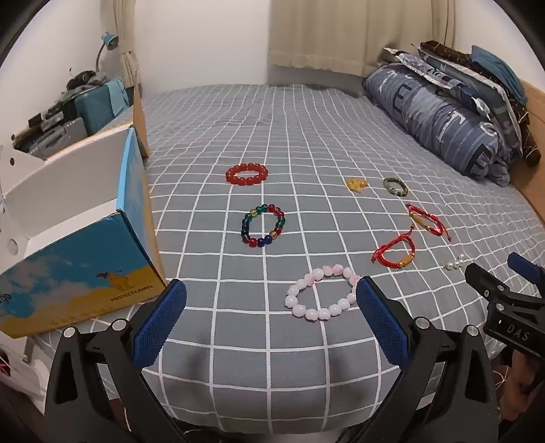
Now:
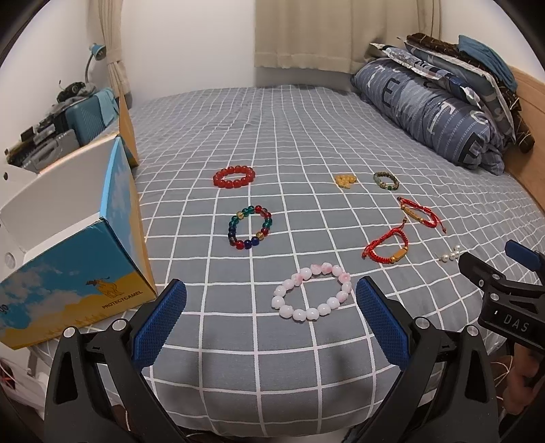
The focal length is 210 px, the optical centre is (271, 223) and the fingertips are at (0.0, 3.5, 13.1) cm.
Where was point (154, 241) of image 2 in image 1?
[165, 235]
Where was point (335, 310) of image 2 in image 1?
[345, 311]
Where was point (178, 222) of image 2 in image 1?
[190, 216]
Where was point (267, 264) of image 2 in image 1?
[280, 263]
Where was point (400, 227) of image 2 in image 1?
[408, 233]
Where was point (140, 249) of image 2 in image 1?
[151, 242]
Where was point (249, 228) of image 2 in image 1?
[262, 226]
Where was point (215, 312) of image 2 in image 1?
[227, 309]
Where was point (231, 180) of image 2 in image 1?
[244, 177]
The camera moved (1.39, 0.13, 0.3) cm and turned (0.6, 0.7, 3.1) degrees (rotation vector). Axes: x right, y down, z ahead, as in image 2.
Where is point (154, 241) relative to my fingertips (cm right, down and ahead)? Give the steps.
Same point in image 1: (165, 235)
Lens distortion: too large to triangulate
Estimated depth ≈ 25.3 cm
Right of the camera ≈ -15.8 cm
Down from the camera ≈ 2.4 cm
From the fingertips = (right, down, depth) - fingertips = (-15.8, 2.4, 25.3) - (0.0, 3.5, 13.1) = (-15.8, -1.1, 12.2) cm
Would closing now pinch that exact spot? no
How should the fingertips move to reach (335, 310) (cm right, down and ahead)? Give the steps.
Same point in image 1: (345, 311)
Lens distortion: too large to triangulate
Estimated depth ≈ 18.1 cm
Right of the camera ≈ 6.1 cm
Down from the camera ≈ 8.2 cm
From the fingertips = (right, down, depth) - fingertips = (6.1, 8.2, 18.1) - (0.0, 3.5, 13.1) = (6.1, 4.7, 5.0) cm
Would closing now pinch that exact spot? no
